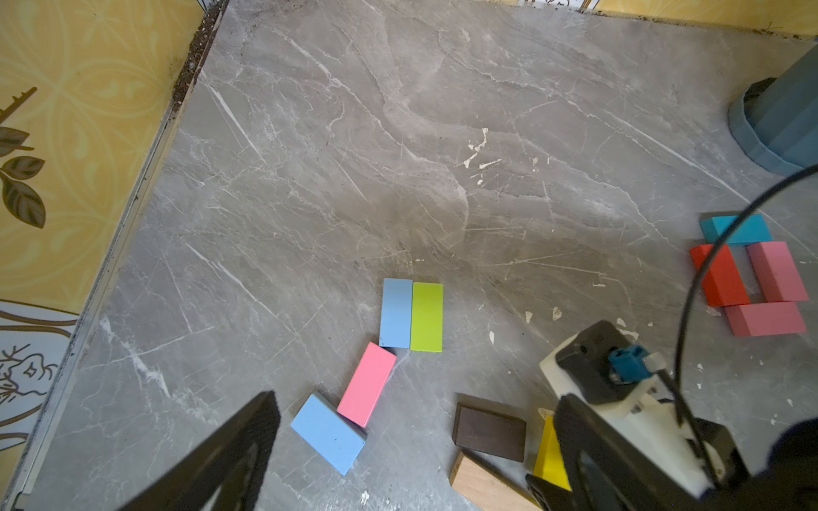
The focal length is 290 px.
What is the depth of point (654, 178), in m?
0.347
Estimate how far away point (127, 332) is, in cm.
27.2
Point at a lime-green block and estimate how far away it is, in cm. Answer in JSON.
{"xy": [427, 293], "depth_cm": 27.9}
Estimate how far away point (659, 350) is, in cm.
28.7
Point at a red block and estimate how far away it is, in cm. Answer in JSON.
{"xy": [722, 284], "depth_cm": 29.5}
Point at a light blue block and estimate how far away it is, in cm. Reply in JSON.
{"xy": [328, 432], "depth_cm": 24.2}
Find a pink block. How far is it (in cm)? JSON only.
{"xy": [370, 377], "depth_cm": 25.5}
